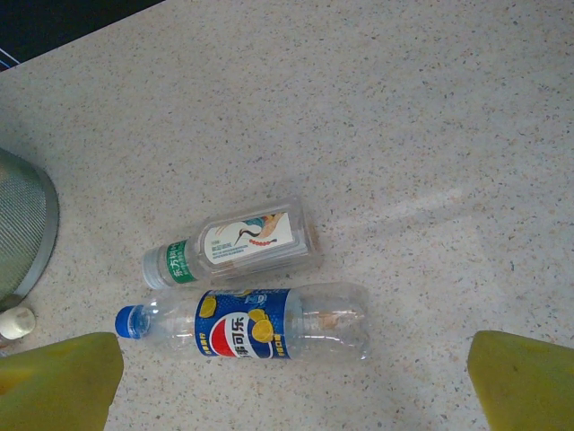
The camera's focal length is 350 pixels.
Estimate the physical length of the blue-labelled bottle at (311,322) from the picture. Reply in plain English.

Judging from the image, the blue-labelled bottle at (311,322) is about 0.229 m long.

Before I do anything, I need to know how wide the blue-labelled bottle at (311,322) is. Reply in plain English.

The true width of the blue-labelled bottle at (311,322) is 0.052 m.

